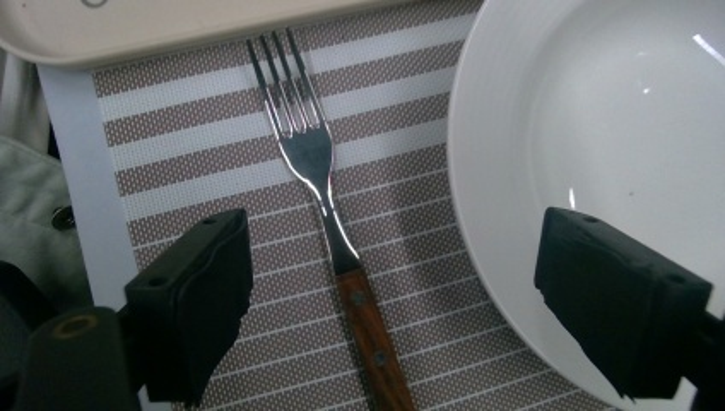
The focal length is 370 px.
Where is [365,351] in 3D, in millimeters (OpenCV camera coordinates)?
(1, 64, 161)

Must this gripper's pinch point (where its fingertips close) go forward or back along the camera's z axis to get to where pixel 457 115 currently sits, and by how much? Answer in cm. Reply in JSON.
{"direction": "forward", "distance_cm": 2.6}

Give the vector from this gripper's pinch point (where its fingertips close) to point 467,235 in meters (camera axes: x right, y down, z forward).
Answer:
(0.030, 0.005, 0.024)

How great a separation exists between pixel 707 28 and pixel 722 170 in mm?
65

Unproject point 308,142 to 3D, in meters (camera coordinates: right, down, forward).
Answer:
(-0.024, -0.028, 0.167)

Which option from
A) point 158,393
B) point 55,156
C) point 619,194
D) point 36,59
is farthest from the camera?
point 55,156

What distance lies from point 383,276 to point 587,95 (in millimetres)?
125

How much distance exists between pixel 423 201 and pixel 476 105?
0.050 metres

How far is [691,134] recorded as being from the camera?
0.563ft

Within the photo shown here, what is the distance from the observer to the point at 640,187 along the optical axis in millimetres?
170

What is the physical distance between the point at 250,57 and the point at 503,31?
0.107 m

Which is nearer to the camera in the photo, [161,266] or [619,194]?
[161,266]

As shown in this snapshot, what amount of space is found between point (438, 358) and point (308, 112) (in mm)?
127

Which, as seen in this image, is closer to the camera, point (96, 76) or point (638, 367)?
point (638, 367)

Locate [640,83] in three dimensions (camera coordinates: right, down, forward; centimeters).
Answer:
(12.9, -5.7, 17.1)

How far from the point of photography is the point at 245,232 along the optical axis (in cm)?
9.2

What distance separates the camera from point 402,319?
0.556ft

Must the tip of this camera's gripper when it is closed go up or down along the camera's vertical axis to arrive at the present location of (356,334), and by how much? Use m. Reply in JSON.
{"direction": "down", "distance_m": 0.050}

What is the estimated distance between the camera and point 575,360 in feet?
0.450

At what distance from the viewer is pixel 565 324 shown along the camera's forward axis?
87 mm

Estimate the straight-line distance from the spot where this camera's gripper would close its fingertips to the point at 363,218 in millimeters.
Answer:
57

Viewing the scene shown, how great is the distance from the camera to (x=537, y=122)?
0.164 metres

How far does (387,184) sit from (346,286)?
0.049 m

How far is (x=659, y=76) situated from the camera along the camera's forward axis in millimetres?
171

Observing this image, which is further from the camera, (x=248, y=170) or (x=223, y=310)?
(x=248, y=170)

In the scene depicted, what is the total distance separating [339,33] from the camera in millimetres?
170

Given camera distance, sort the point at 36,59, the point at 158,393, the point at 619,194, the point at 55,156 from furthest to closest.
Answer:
the point at 55,156 → the point at 619,194 → the point at 36,59 → the point at 158,393
